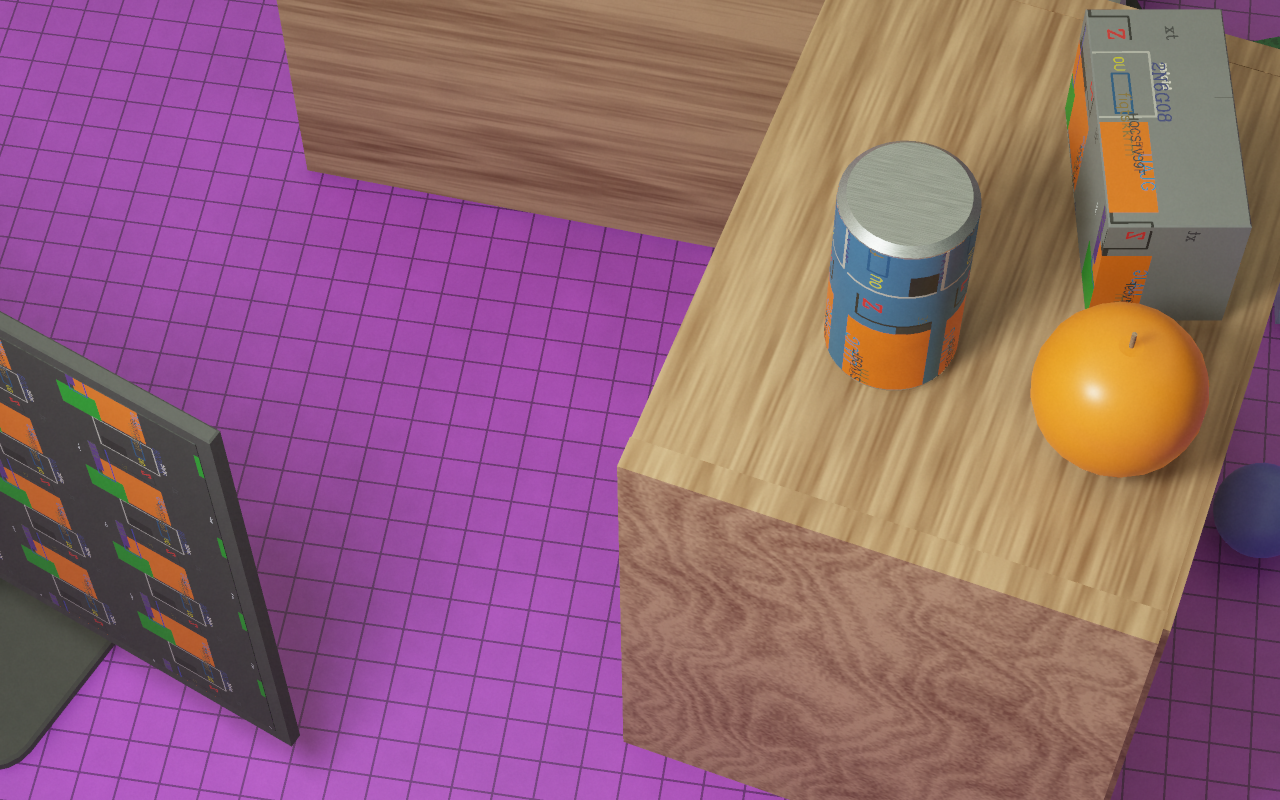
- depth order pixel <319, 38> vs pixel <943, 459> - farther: pixel <319, 38>
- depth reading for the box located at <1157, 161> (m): 1.32
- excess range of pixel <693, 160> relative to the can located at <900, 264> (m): 0.45
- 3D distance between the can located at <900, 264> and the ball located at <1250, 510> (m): 0.46
